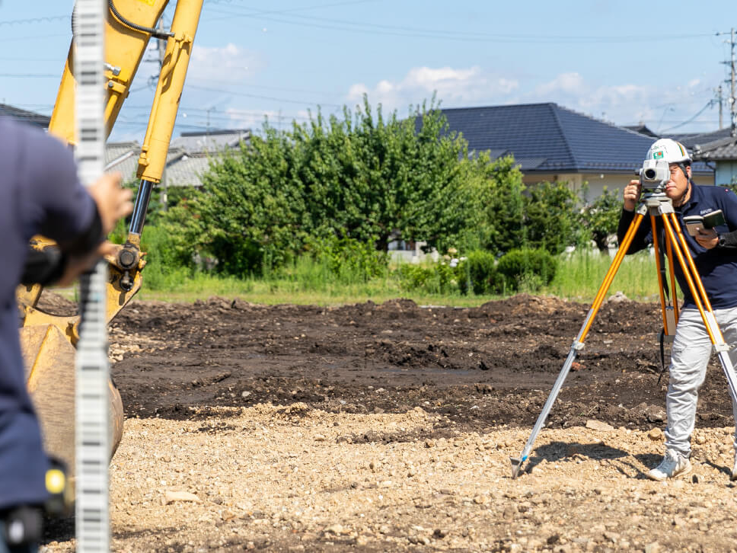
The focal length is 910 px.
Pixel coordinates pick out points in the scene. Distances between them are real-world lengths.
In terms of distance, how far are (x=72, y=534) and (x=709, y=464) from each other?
4.17 meters

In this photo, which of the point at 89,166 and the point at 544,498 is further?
the point at 544,498

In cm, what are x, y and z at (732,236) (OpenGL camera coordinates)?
(226, 25, -556)

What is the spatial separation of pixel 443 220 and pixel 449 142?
217cm

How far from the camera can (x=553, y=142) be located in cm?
4247

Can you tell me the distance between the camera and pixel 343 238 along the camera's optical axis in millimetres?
22384

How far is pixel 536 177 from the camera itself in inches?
1640

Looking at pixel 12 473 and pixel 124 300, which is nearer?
pixel 12 473

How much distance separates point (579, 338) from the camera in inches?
231

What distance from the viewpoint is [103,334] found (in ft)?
7.77

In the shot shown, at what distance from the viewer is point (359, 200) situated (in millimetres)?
22029

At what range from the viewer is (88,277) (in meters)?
2.42

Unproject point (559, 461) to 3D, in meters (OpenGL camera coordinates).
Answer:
(1.34, -1.30, -6.33)

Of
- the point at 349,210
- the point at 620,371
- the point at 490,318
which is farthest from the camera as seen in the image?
the point at 349,210

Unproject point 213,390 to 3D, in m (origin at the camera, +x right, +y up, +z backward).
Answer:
(-1.71, -1.26, -10.07)

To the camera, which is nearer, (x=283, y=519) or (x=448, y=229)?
(x=283, y=519)

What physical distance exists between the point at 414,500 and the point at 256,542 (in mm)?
1132

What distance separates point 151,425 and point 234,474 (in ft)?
7.08

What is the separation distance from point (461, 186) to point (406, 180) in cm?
186

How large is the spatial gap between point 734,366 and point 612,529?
1.70 m

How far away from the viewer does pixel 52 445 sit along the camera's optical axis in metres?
4.85

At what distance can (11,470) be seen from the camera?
203 cm

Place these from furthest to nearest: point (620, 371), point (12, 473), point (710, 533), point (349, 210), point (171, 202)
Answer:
point (171, 202)
point (349, 210)
point (620, 371)
point (710, 533)
point (12, 473)
